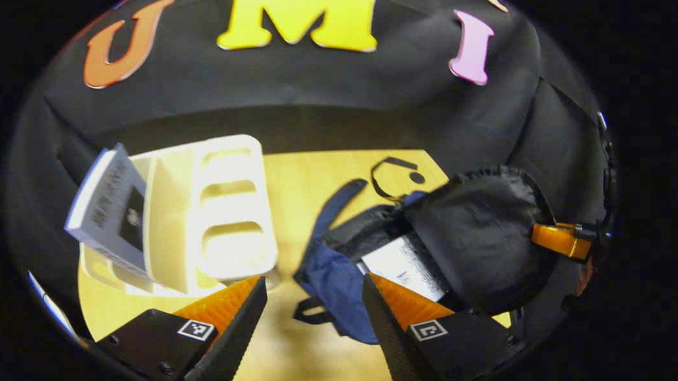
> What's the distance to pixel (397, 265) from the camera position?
Roughly 33 centimeters.
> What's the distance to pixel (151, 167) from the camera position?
Roughly 23 centimeters.
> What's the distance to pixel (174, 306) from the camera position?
Roughly 21 centimeters.
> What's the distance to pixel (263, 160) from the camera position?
Roughly 52 centimeters.
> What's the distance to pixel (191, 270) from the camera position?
Roughly 28 centimeters.
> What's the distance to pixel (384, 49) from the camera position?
Roughly 35 centimeters.
